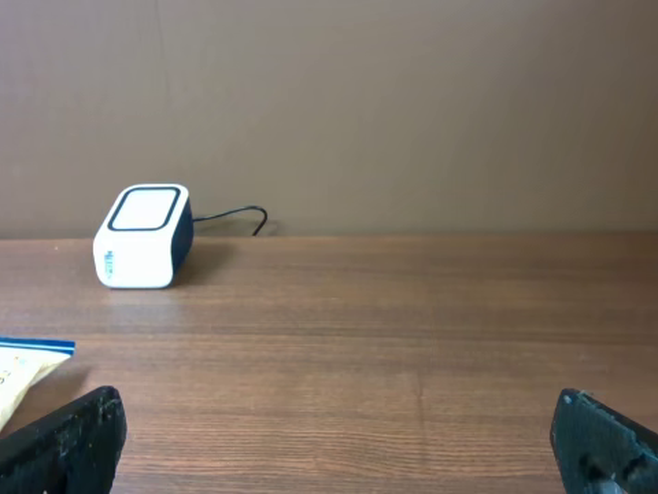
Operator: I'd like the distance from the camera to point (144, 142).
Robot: around 23.6 inches
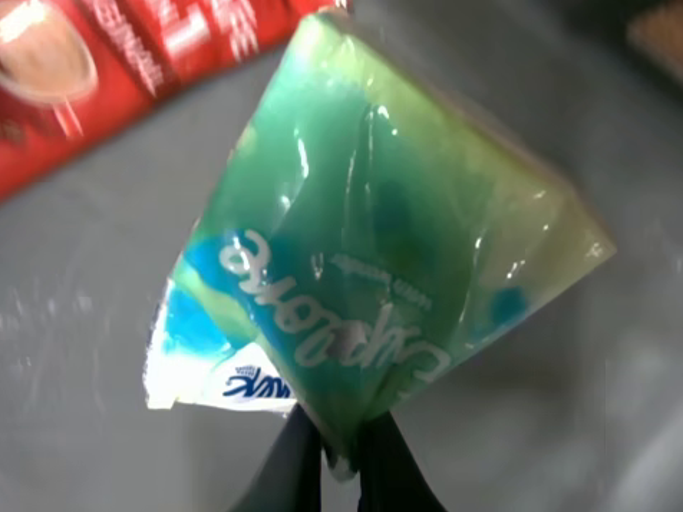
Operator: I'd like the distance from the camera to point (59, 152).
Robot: around 3.5 inches
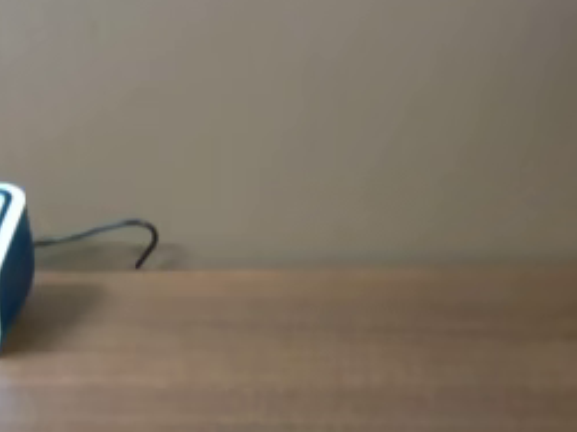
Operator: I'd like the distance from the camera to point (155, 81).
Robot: around 23.3 inches
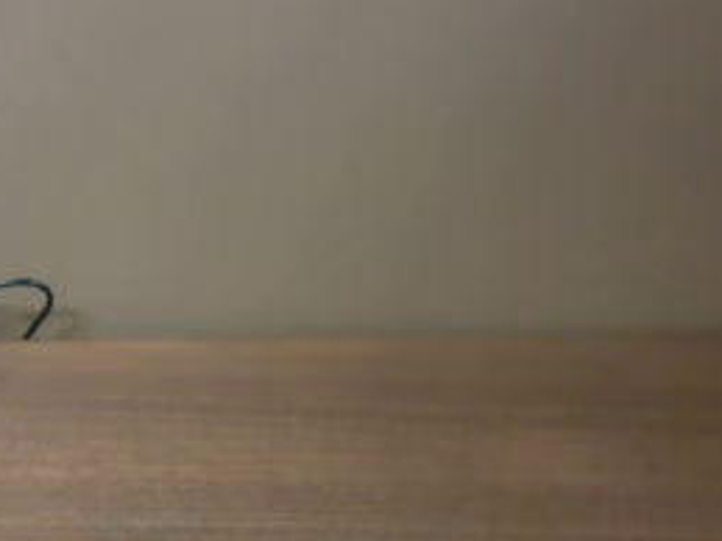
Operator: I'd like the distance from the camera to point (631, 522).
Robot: around 17.6 inches
